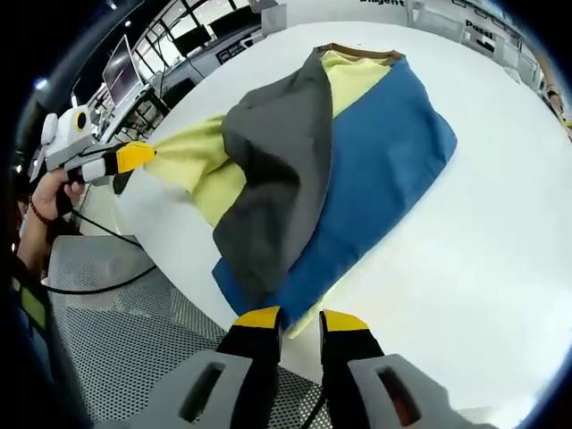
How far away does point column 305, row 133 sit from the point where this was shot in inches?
Close to 6.3 inches.
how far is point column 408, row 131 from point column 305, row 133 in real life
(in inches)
About 4.2 inches apart.
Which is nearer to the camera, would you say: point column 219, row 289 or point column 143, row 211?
Point column 219, row 289 is nearer the lens.
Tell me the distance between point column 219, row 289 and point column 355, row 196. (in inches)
They're about 5.6 inches apart.
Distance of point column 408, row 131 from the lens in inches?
I'd estimate 5.9 inches.
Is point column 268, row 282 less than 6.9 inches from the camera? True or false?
True
